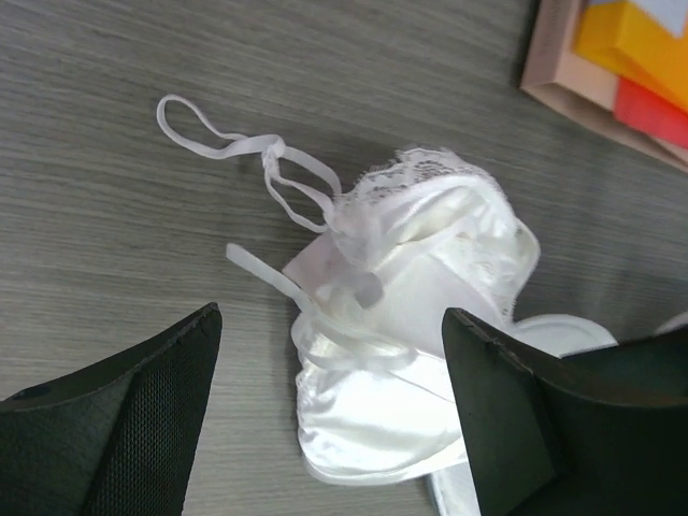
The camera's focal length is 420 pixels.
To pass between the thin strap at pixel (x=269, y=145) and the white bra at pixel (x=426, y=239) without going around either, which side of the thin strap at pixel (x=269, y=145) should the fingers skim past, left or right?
Right.
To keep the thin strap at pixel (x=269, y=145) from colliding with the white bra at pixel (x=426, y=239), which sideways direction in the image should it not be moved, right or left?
Right.
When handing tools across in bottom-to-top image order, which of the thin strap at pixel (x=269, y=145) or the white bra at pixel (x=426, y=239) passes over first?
The white bra.
